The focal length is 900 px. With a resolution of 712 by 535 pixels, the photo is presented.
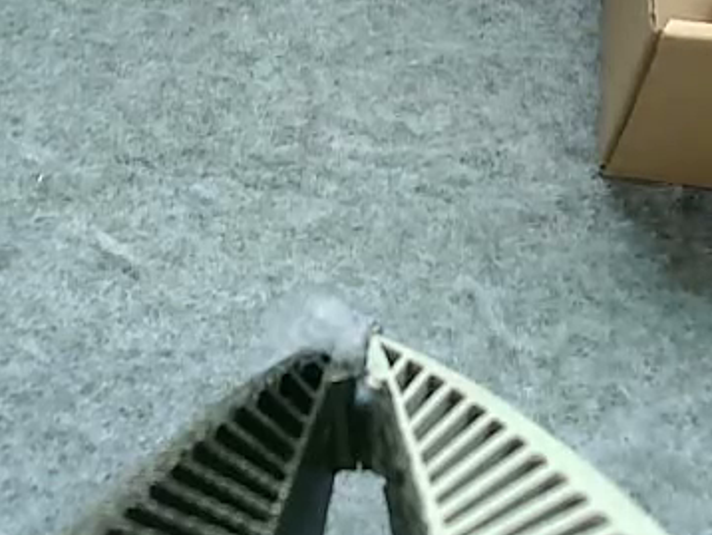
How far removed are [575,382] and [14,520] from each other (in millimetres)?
112

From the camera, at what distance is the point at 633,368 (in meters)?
0.185

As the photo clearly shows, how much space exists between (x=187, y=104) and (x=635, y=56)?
0.348ft

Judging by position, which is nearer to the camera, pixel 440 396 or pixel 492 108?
pixel 440 396

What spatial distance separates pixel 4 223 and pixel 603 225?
0.439 ft

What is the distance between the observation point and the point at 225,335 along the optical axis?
0.191 metres

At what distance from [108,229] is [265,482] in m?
0.115

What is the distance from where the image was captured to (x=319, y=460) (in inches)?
4.55

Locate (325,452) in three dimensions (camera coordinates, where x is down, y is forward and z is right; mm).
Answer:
(24, 119, -4)

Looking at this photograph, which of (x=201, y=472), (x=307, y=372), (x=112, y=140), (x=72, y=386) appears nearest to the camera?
(x=201, y=472)

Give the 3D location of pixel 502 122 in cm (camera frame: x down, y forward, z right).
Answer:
(-3.5, 21.3, 3.5)

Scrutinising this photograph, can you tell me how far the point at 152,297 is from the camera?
0.196 m

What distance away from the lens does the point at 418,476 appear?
0.102 m

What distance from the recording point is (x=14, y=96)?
22.1 centimetres

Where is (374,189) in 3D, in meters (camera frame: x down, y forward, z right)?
(-0.018, 0.206, 0.004)

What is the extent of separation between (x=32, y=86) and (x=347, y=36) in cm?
7.8

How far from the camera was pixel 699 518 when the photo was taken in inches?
6.75

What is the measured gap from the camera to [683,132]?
18.5 cm

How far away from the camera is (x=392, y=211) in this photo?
203 millimetres

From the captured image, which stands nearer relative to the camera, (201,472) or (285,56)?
(201,472)

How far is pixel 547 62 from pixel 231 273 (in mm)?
95

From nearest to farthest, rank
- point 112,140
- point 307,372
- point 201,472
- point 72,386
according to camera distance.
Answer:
point 201,472, point 307,372, point 72,386, point 112,140

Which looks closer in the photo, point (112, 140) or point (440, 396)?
point (440, 396)
